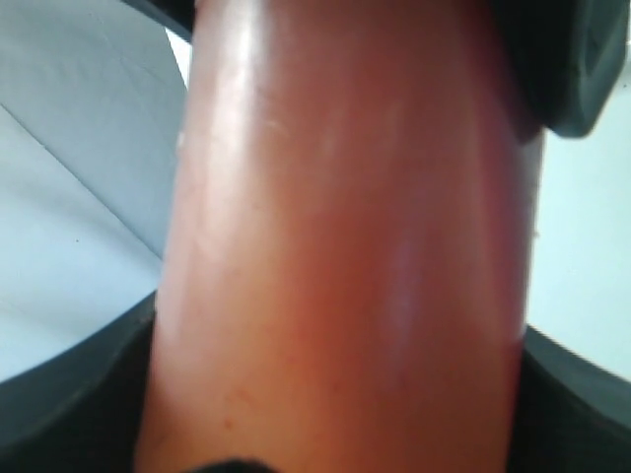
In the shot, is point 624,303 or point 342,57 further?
point 624,303

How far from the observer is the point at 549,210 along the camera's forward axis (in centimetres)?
22.2

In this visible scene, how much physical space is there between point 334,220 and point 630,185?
0.576 feet

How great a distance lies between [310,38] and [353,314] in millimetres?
39

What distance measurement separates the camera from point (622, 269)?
205 mm

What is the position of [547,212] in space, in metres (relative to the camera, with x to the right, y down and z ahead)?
(0.107, -0.001, 0.223)

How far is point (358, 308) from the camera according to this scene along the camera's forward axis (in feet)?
0.221

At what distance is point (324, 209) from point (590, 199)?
181 millimetres

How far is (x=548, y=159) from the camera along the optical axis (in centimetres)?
21.5

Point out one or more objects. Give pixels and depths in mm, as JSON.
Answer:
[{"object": "bottle", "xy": [345, 256], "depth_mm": 67}]

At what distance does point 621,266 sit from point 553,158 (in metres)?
0.053

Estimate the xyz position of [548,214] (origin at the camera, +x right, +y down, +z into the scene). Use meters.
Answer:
(0.107, 0.000, 0.223)

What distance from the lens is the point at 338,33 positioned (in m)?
0.067

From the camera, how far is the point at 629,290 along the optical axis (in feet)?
0.676

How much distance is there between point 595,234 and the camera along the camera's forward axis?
210 millimetres

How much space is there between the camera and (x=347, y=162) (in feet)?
0.220

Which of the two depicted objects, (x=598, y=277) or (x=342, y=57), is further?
(x=598, y=277)
